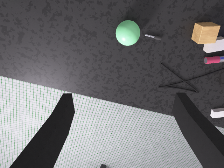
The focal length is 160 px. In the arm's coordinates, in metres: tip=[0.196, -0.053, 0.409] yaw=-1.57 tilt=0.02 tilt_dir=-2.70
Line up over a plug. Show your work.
Plug: pixel (154, 36)
Spot straight below the gripper: (115, 23)
Offset right in the picture ≈ 0.115 m
Offset up in the picture ≈ -0.037 m
Picture right, in the arm's axes = (cos(yaw), sin(yaw)) = (cos(-1.57), sin(-1.57)) = (0.001, -1.000)
Picture up, in the arm's axes = (-sin(yaw), cos(yaw)) = (1.000, 0.001)
Move = offset right * picture right + offset up * picture up = 0.115 * (0.001, -1.000) + (-0.037) * (1.000, 0.001) = (-0.037, -0.115) m
Goal = tip + move = (0.196, -0.053) + (-0.037, -0.115) = (0.159, -0.168) m
Length of the move = sqrt((-0.037)^2 + (-0.115)^2) = 0.121 m
Lined up before the move (within 0.02 m)? 0.121 >= 0.02, so no
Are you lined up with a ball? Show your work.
Ball: pixel (128, 33)
Spot straight below the gripper: (115, 23)
Offset right in the picture ≈ 0.031 m
Offset up in the picture ≈ -0.009 m
Picture right, in the arm's axes = (cos(yaw), sin(yaw)) = (cos(-1.57), sin(-1.57)) = (0.001, -1.000)
Picture up, in the arm's axes = (-sin(yaw), cos(yaw)) = (1.000, 0.001)
Move = offset right * picture right + offset up * picture up = 0.031 * (0.001, -1.000) + (-0.009) * (1.000, 0.001) = (-0.009, -0.031) m
Goal = tip + move = (0.196, -0.053) + (-0.009, -0.031) = (0.187, -0.084) m
Length of the move = sqrt((-0.009)^2 + (-0.031)^2) = 0.032 m
Lined up (within 0.02 m)? 0.032 >= 0.02, so no
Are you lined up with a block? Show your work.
Block: pixel (205, 32)
Spot straight below the gripper: (115, 23)
Offset right in the picture ≈ 0.241 m
Offset up in the picture ≈ -0.016 m
Picture right, in the arm's axes = (cos(yaw), sin(yaw)) = (cos(-1.57), sin(-1.57)) = (0.001, -1.000)
Picture up, in the arm's axes = (-sin(yaw), cos(yaw)) = (1.000, 0.001)
Move = offset right * picture right + offset up * picture up = 0.241 * (0.001, -1.000) + (-0.016) * (1.000, 0.001) = (-0.016, -0.241) m
Goal = tip + move = (0.196, -0.053) + (-0.016, -0.241) = (0.180, -0.294) m
Length of the move = sqrt((-0.016)^2 + (-0.241)^2) = 0.242 m
Lined up (within 0.02 m)? 0.242 >= 0.02, so no
